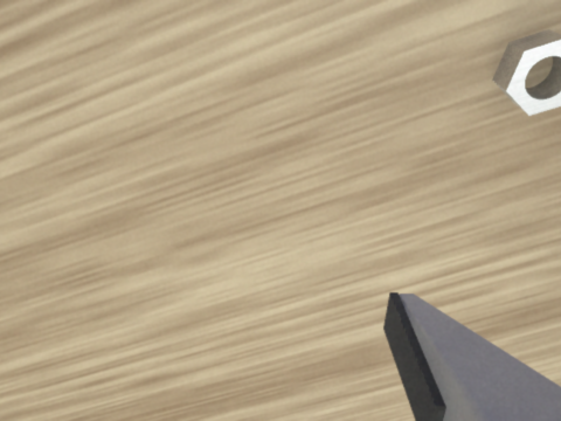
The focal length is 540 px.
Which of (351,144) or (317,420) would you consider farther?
(317,420)

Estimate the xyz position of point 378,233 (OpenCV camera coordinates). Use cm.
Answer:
(4.5, 1.1, 25.4)

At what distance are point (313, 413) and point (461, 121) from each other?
0.19 metres

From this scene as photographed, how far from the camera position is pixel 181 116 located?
8.55 inches

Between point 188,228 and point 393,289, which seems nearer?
point 188,228

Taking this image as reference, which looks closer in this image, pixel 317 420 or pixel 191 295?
pixel 191 295

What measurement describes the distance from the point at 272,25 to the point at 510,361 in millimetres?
156

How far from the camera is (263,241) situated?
0.826 feet

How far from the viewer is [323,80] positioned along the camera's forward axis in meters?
0.21

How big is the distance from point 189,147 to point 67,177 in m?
0.06

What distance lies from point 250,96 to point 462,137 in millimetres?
90

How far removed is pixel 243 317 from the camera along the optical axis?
27.6 centimetres

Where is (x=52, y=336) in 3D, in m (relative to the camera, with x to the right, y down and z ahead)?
(-0.119, 0.065, 0.274)

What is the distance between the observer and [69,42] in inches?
7.83

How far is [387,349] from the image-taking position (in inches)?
11.55

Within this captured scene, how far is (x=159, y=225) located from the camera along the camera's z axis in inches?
9.58

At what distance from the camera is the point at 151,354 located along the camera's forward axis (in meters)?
0.28
